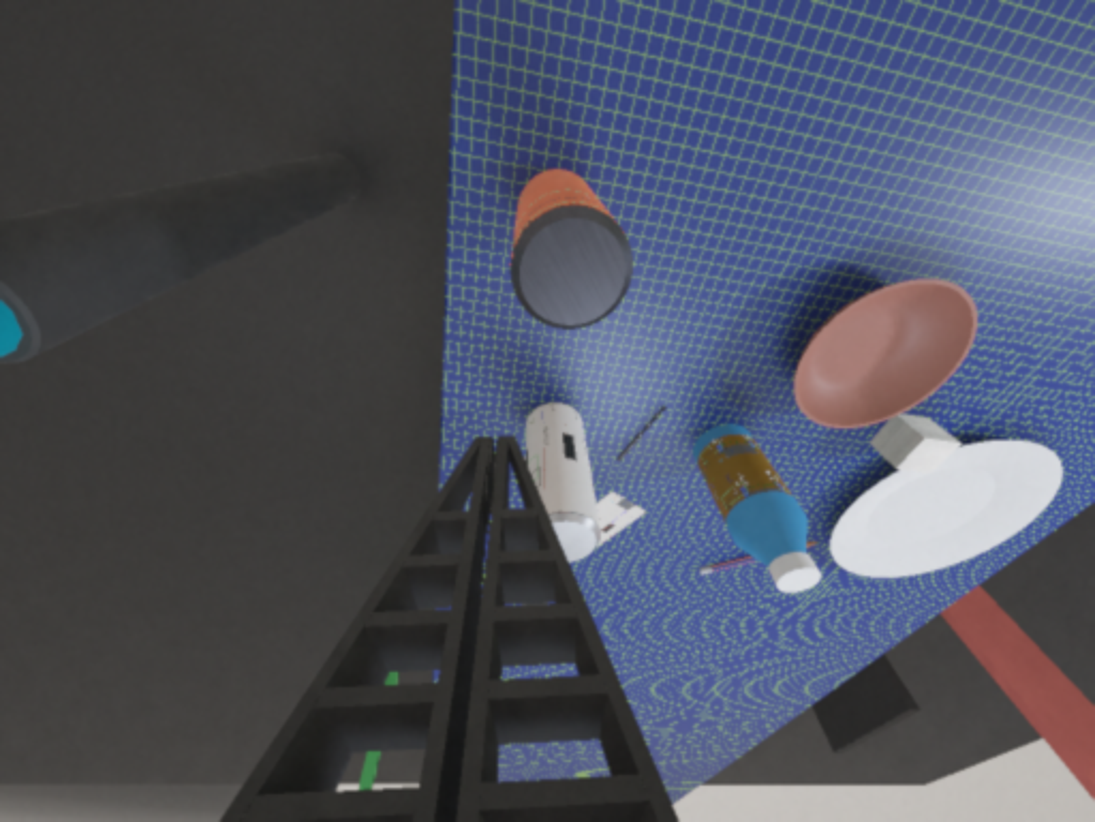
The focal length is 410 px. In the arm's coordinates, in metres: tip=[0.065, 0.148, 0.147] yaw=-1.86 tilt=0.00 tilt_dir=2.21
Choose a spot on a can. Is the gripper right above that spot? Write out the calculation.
Can: pixel (567, 253)
Going straight down, the gripper lands at: (518, 223)
Error right in the image ≈ 0.024 m
Error up in the image ≈ 0.014 m (measured parallel to the ground, though from here the point appears below the landing spot)
Image right, in the arm's axes = (cos(yaw), sin(yaw)) = (cos(-1.86), sin(-1.86)) = (-0.285, -0.958)
Image up, in the arm's axes = (-sin(yaw), cos(yaw)) = (0.958, -0.285)
Move = error right * image right + error up * image up = 0.024 * (-0.285, -0.958) + 0.014 * (0.958, -0.285) = (0.007, -0.027) m
Target = tip + move = (0.065, 0.148) + (0.007, -0.027) = (0.072, 0.121) m
Length of the move = sqrt(0.007^2 + (-0.027)^2) = 0.028 m
Lined up (within 0.02 m)? 0.028 >= 0.02, so no
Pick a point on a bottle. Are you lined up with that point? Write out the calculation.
Bottle: pixel (756, 506)
Going straight down, the gripper lands at: (518, 223)
Error right in the image ≈ 0.176 m
Error up in the image ≈ -0.190 m
Image right, in the arm's axes = (cos(yaw), sin(yaw)) = (cos(-1.86), sin(-1.86)) = (-0.285, -0.958)
Image up, in the arm's axes = (-sin(yaw), cos(yaw)) = (0.958, -0.285)
Move = error right * image right + error up * image up = 0.176 * (-0.285, -0.958) + (-0.190) * (0.958, -0.285) = (-0.232, -0.114) m
Target = tip + move = (0.065, 0.148) + (-0.232, -0.114) = (-0.167, 0.034) m
Length of the move = sqrt((-0.232)^2 + (-0.114)^2) = 0.258 m
Lined up (within 0.02 m)? 0.258 >= 0.02, so no
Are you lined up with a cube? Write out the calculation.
Cube: pixel (914, 444)
Going straight down, the gripper lands at: (518, 223)
Error right in the image ≈ 0.351 m
Error up in the image ≈ -0.188 m
Image right, in the arm's axes = (cos(yaw), sin(yaw)) = (cos(-1.86), sin(-1.86)) = (-0.285, -0.958)
Image up, in the arm's axes = (-sin(yaw), cos(yaw)) = (0.958, -0.285)
Move = error right * image right + error up * image up = 0.351 * (-0.285, -0.958) + (-0.188) * (0.958, -0.285) = (-0.280, -0.283) m
Target = tip + move = (0.065, 0.148) + (-0.280, -0.283) = (-0.215, -0.135) m
Length of the move = sqrt((-0.280)^2 + (-0.283)^2) = 0.398 m
Lined up (within 0.02 m)? 0.398 >= 0.02, so no
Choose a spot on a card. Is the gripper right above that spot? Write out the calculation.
Card: pixel (614, 514)
Going straight down, the gripper lands at: (518, 223)
Error right in the image ≈ 0.092 m
Error up in the image ≈ -0.311 m
Image right, in the arm's axes = (cos(yaw), sin(yaw)) = (cos(-1.86), sin(-1.86)) = (-0.285, -0.958)
Image up, in the arm's axes = (-sin(yaw), cos(yaw)) = (0.958, -0.285)
Move = error right * image right + error up * image up = 0.092 * (-0.285, -0.958) + (-0.311) * (0.958, -0.285) = (-0.324, 0.000) m
Target = tip + move = (0.065, 0.148) + (-0.324, 0.000) = (-0.259, 0.148) m
Length of the move = sqrt((-0.324)^2 + 0.000^2) = 0.324 m
Lined up (within 0.02 m)? 0.324 >= 0.02, so no
